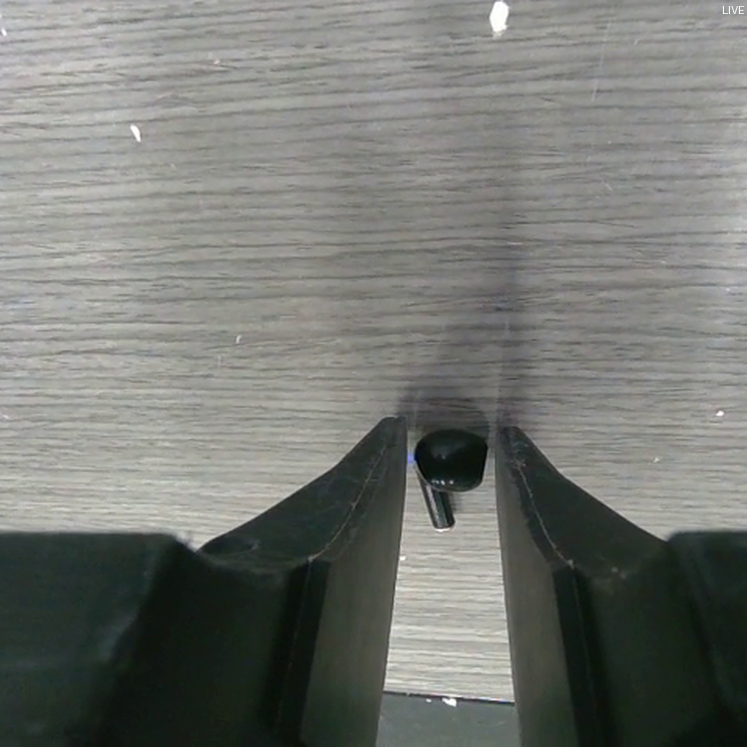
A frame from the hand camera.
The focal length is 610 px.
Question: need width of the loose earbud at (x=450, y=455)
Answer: About 0.015 m

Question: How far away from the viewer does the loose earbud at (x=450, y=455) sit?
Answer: About 0.147 m

